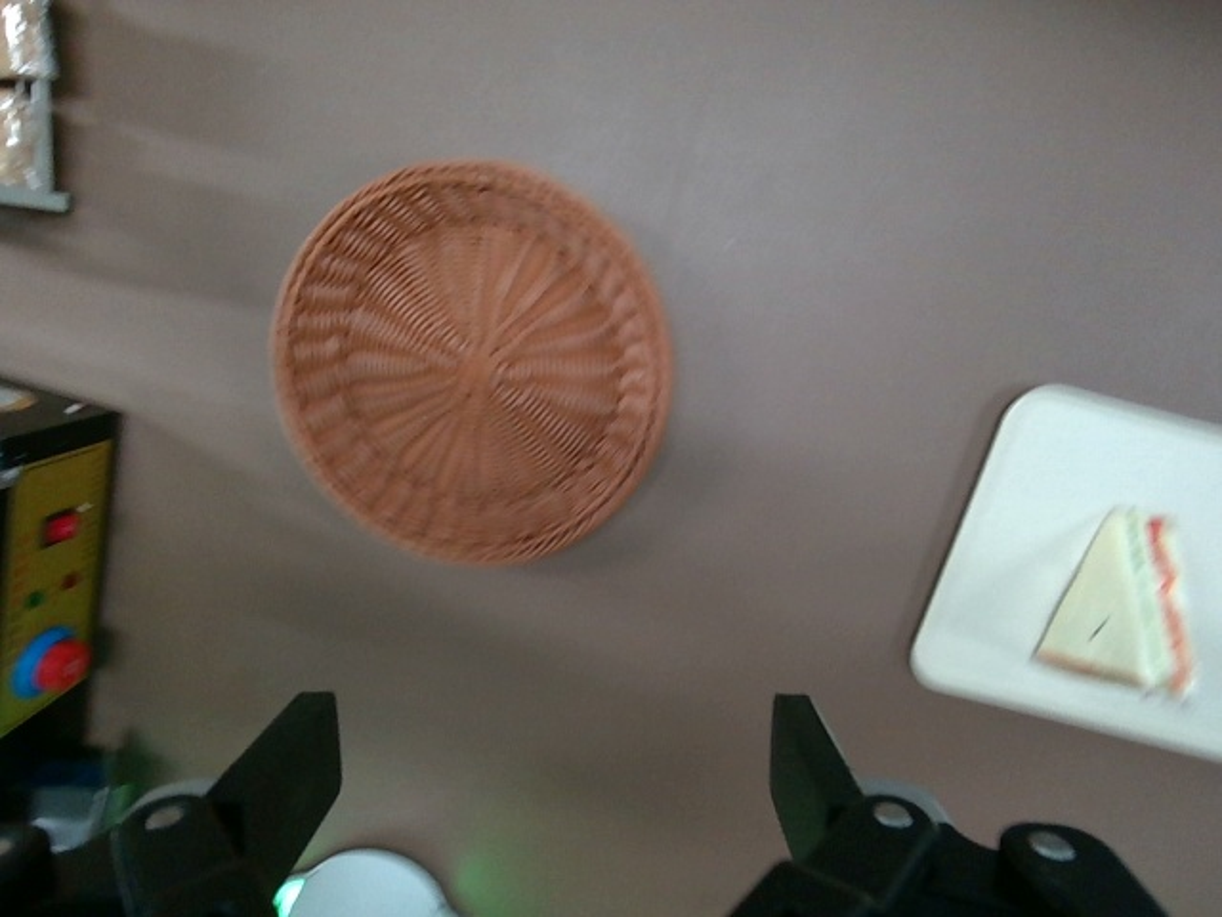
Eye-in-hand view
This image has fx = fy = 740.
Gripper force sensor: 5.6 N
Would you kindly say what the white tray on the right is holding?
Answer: A triangular sandwich.
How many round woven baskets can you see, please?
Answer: One.
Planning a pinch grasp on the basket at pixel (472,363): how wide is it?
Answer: 29.0 centimetres
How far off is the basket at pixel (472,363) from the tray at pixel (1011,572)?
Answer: 46.9 centimetres
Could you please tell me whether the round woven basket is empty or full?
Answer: It's empty.
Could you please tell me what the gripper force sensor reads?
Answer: 5.6 N.
